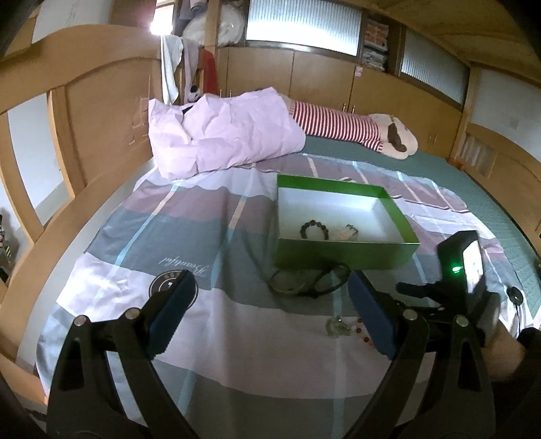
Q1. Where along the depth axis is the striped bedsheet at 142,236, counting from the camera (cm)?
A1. ~36.2cm

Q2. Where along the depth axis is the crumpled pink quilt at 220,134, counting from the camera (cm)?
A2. ~58.5cm

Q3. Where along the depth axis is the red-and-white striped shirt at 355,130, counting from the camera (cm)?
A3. ~97.4cm

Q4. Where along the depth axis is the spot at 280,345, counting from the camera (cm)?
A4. ~23.8cm

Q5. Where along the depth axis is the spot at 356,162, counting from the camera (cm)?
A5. ~75.3cm

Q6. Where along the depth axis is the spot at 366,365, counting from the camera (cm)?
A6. ~21.0cm

